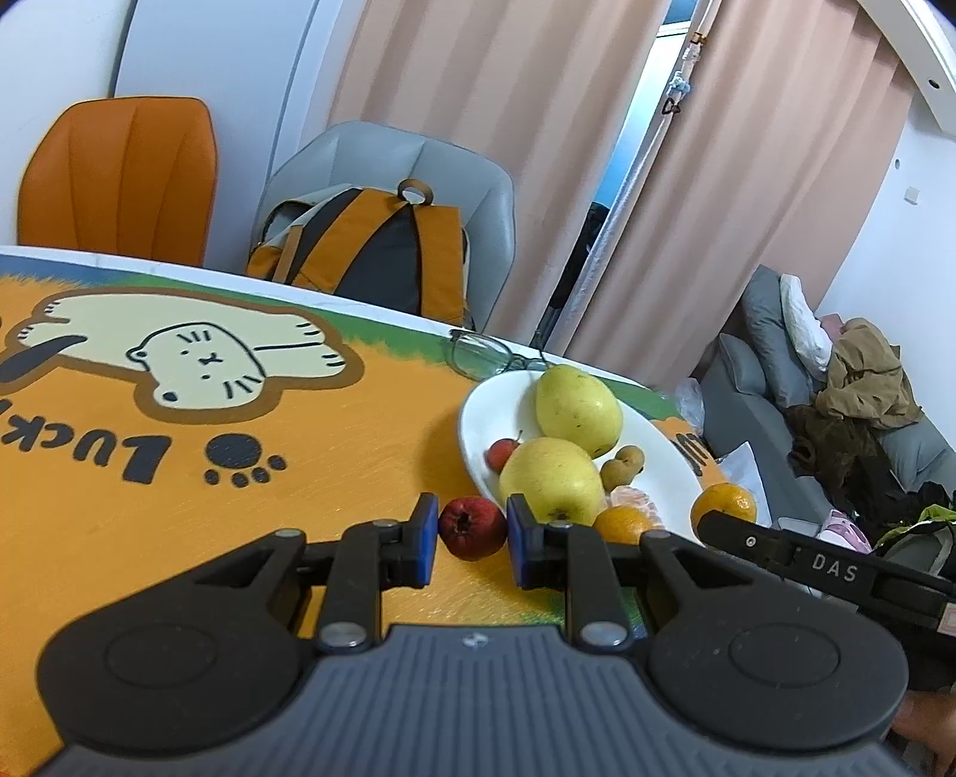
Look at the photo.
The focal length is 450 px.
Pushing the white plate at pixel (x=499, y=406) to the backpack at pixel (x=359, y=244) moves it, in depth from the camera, farther
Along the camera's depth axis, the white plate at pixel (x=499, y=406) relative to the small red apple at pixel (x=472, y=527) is farther.
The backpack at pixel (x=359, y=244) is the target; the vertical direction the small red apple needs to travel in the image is up.
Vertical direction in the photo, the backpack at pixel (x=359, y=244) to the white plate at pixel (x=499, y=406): down.
